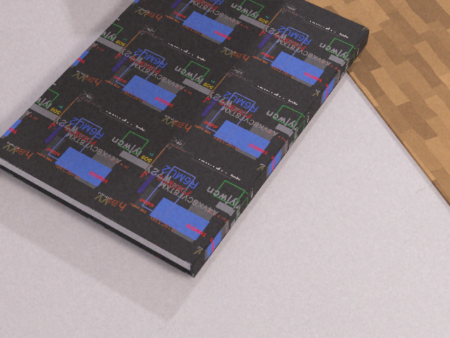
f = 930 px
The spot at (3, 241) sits 17.8 in from the camera.
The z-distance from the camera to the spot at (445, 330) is 16.8 in.
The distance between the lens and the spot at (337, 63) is 19.9 in.
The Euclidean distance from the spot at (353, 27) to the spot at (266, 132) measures 3.6 in.
